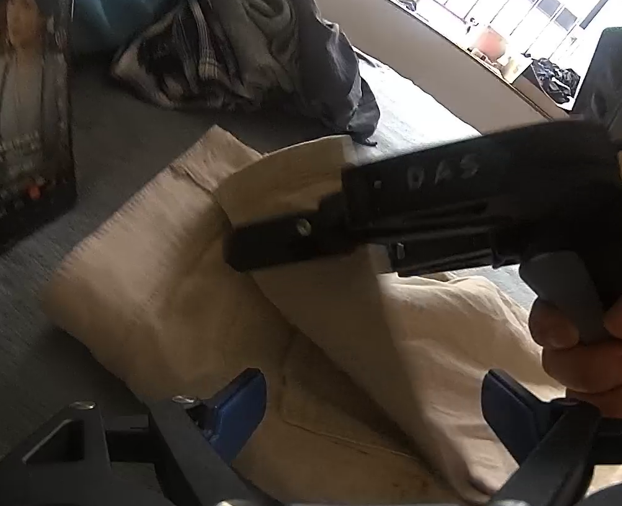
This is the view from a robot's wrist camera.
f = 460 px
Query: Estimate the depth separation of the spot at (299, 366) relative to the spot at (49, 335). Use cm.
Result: 4.1 centimetres.
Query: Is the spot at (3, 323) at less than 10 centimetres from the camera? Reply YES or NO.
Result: NO.
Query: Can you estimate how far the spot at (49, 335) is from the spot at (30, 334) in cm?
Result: 0.9 centimetres.
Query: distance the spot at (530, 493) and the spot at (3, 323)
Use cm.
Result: 20.6 centimetres.
